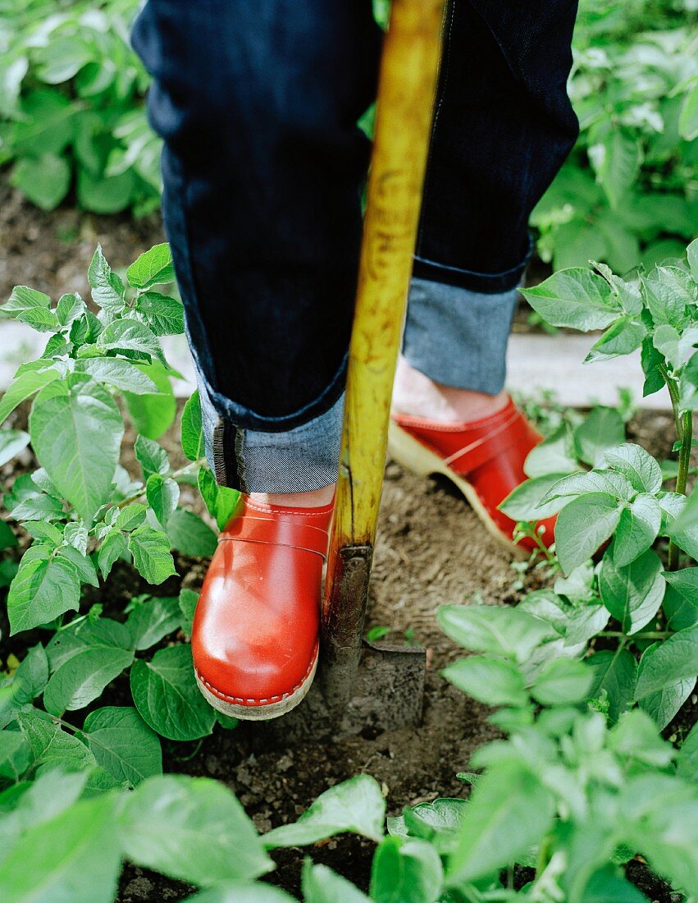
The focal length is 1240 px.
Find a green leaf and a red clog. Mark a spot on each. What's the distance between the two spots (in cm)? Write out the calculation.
Green leaf: at (190, 831), depth ≈ 76.3 cm
Red clog: at (262, 610), depth ≈ 105.0 cm
Gap in the image plane ≈ 10.2 cm
Depth gap = 105.0 − 76.3 = 28.7 cm
Distance = √(gap in the image plane² + depth gap²) = √(10.2² + 28.7²) = 30.5 cm
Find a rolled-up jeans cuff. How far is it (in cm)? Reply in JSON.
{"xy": [271, 451], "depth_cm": 102.0}
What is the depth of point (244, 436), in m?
1.008
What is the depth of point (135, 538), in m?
1.020
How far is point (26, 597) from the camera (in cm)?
99.2
